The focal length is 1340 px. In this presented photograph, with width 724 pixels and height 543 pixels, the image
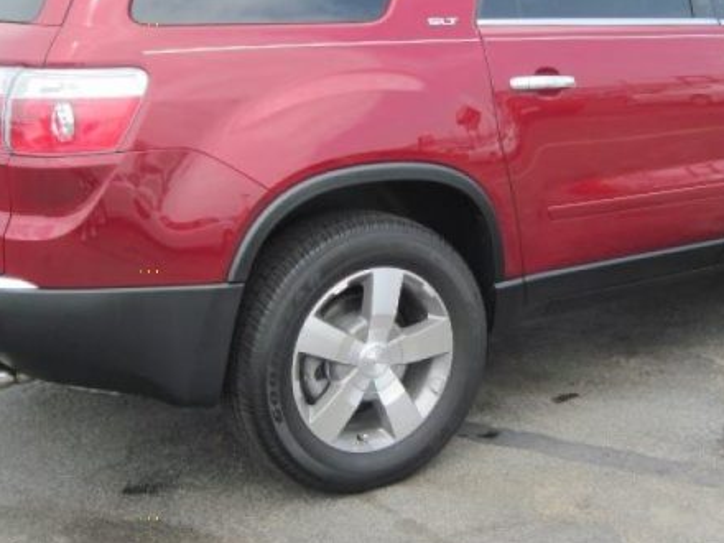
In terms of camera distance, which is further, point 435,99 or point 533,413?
point 533,413

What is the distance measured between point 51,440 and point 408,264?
133 centimetres

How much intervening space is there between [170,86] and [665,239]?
1802 millimetres

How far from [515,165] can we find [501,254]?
0.90ft

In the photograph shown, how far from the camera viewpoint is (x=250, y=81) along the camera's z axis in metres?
3.45

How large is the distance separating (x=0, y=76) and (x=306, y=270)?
0.91m

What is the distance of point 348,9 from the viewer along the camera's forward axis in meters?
3.67

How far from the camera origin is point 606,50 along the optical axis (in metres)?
4.06

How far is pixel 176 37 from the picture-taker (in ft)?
11.2

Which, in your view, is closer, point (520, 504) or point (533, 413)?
point (520, 504)

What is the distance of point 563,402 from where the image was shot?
4473 mm

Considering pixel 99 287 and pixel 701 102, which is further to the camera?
pixel 701 102

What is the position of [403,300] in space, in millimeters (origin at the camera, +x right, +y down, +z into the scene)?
(121, 82, 3857)

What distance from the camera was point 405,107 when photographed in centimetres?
366

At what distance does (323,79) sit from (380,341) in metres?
0.75

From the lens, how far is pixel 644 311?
5.41 meters

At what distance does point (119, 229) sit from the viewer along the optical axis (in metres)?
3.37

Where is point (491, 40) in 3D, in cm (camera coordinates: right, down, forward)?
(37, -67, 385)

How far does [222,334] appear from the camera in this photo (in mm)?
3519

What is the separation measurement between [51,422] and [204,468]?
2.22 feet

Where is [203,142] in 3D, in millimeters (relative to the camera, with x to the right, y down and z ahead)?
(-396, -324, 3386)
